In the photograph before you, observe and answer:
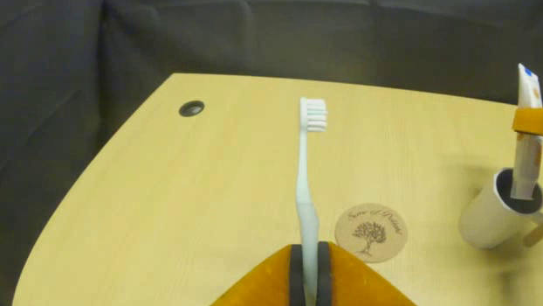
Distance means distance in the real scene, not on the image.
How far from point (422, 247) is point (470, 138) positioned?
33.3 cm

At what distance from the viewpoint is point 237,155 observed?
548mm

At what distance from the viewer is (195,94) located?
73.2cm

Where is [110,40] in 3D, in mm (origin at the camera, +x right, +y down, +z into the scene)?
(-650, -473, 880)

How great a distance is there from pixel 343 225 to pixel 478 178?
290 millimetres

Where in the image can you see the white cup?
[499,217]

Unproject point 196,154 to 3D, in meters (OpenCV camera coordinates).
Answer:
(-0.154, 0.004, 0.559)

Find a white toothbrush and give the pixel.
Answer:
(305, 177)

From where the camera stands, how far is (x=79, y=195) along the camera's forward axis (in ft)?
1.617

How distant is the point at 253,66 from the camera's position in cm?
80.1

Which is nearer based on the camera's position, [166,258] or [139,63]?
[166,258]

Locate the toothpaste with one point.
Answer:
[525, 138]

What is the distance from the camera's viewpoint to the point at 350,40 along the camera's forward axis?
0.659m

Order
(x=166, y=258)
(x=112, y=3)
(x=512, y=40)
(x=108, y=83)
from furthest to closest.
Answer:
(x=108, y=83) → (x=112, y=3) → (x=512, y=40) → (x=166, y=258)

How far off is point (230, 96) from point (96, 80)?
59.9cm

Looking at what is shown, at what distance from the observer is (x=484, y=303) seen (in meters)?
0.253

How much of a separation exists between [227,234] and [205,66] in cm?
65.2

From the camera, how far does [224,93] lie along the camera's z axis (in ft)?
2.377

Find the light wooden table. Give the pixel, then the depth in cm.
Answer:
[168, 221], 44.1 cm

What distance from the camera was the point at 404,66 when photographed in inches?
25.81

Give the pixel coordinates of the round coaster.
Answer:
(370, 232)

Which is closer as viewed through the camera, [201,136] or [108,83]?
[201,136]
